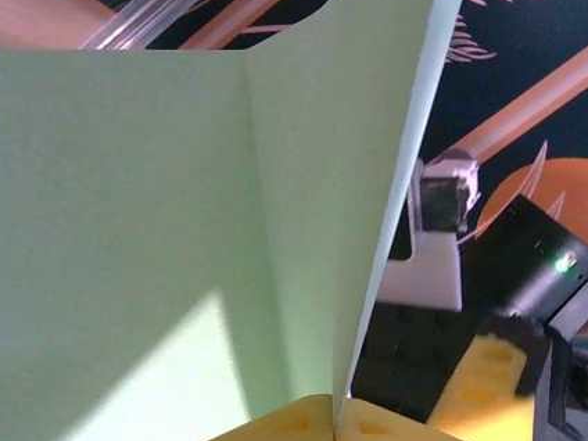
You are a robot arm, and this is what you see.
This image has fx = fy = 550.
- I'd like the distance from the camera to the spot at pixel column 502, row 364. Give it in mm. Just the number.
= 177
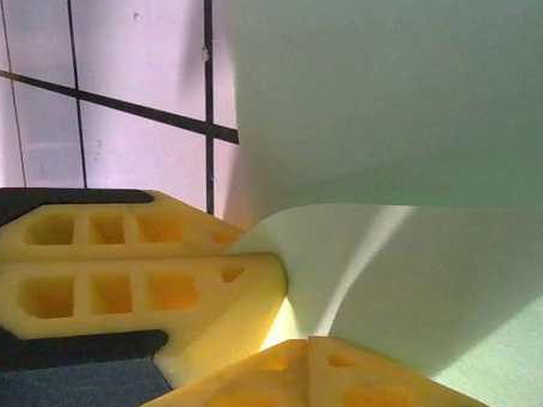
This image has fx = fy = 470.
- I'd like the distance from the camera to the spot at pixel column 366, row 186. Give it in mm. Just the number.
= 96
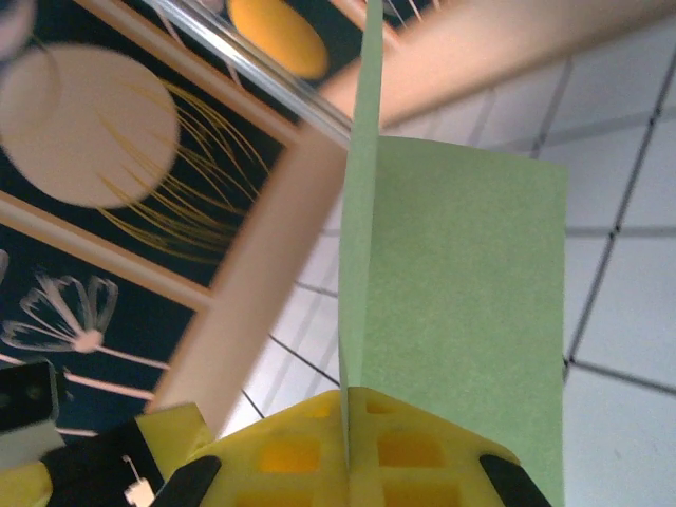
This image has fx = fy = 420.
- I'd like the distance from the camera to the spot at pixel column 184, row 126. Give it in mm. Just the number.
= 719
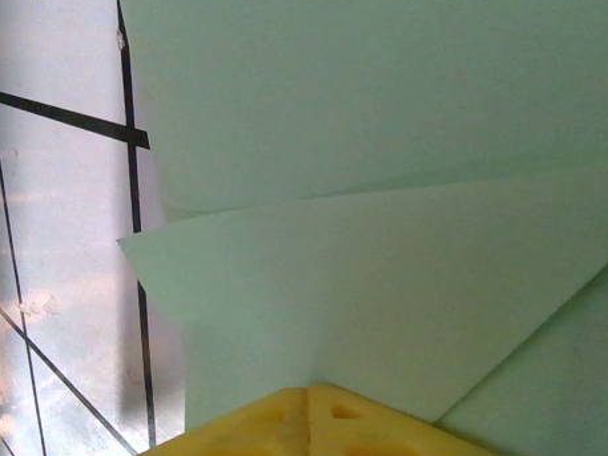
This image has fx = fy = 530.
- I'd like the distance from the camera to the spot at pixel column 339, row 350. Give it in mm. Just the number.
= 87
